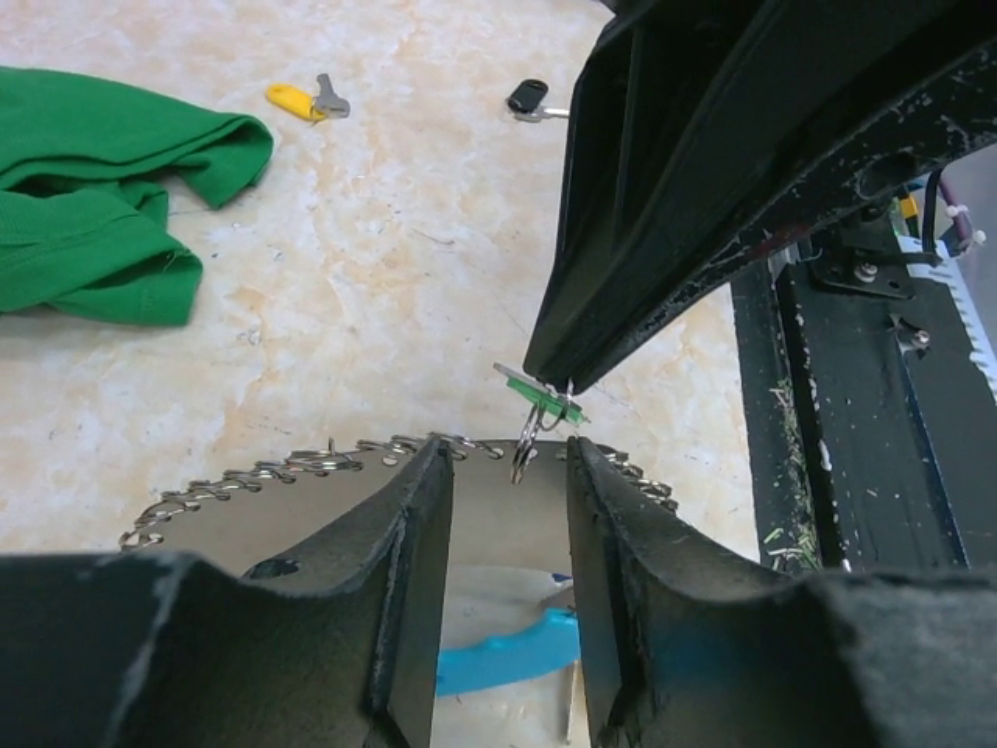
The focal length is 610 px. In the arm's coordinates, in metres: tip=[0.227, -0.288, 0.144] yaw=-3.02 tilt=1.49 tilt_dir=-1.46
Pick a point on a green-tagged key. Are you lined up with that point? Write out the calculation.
Green-tagged key: at (547, 401)
Spot straight below the gripper: (488, 599)
Gap right in the image ≈ 0.010 m
Gap up in the image ≈ 0.014 m
Image right, in the arm's axes = (cos(yaw), sin(yaw)) = (cos(-3.02), sin(-3.02)) = (-0.993, -0.121)
Image up, in the arm's axes = (-sin(yaw), cos(yaw)) = (0.121, -0.993)
Move = gap right × image right + gap up × image up = 0.010 × (-0.993, -0.121) + 0.014 × (0.121, -0.993) = (-0.008, -0.015) m
Target = tip + move = (0.227, -0.288) + (-0.008, -0.015) = (0.219, -0.303) m
Length of the move = √((-0.008)² + (-0.015)²) = 0.017 m
Lined up (within 0.02 m)? 0.017 < 0.02, so yes
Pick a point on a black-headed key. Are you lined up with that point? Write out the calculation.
Black-headed key: at (531, 98)
Spot straight below the gripper: (488, 599)
Gap right in the image ≈ 0.023 m
Gap up in the image ≈ 0.368 m
Image right, in the arm's axes = (cos(yaw), sin(yaw)) = (cos(-3.02), sin(-3.02)) = (-0.993, -0.121)
Image up, in the arm's axes = (-sin(yaw), cos(yaw)) = (0.121, -0.993)
Move = gap right × image right + gap up × image up = 0.023 × (-0.993, -0.121) + 0.368 × (0.121, -0.993) = (0.022, -0.368) m
Target = tip + move = (0.227, -0.288) + (0.022, -0.368) = (0.249, -0.656) m
Length of the move = √(0.022² + (-0.368)²) = 0.369 m
Lined up (within 0.02 m)? 0.369 ≥ 0.02, so no
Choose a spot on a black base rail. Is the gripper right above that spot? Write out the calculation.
Black base rail: at (874, 437)
Spot straight below the gripper: (488, 599)
Gap right in the image ≈ 0.211 m
Gap up in the image ≈ 0.096 m
Image right, in the arm's axes = (cos(yaw), sin(yaw)) = (cos(-3.02), sin(-3.02)) = (-0.993, -0.121)
Image up, in the arm's axes = (-sin(yaw), cos(yaw)) = (0.121, -0.993)
Move = gap right × image right + gap up × image up = 0.211 × (-0.993, -0.121) + 0.096 × (0.121, -0.993) = (-0.198, -0.121) m
Target = tip + move = (0.227, -0.288) + (-0.198, -0.121) = (0.029, -0.409) m
Length of the move = √((-0.198)² + (-0.121)²) = 0.232 m
Lined up (within 0.02 m)? 0.232 ≥ 0.02, so no
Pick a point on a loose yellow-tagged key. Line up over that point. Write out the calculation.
Loose yellow-tagged key: at (293, 102)
Spot straight below the gripper: (488, 599)
Gap right in the image ≈ -0.145 m
Gap up in the image ≈ 0.327 m
Image right, in the arm's axes = (cos(yaw), sin(yaw)) = (cos(-3.02), sin(-3.02)) = (-0.993, -0.121)
Image up, in the arm's axes = (-sin(yaw), cos(yaw)) = (0.121, -0.993)
Move = gap right × image right + gap up × image up = -0.145 × (-0.993, -0.121) + 0.327 × (0.121, -0.993) = (0.184, -0.307) m
Target = tip + move = (0.227, -0.288) + (0.184, -0.307) = (0.411, -0.595) m
Length of the move = √(0.184² + (-0.307)²) = 0.358 m
Lined up before the move (within 0.02 m)? 0.358 ≥ 0.02, so no
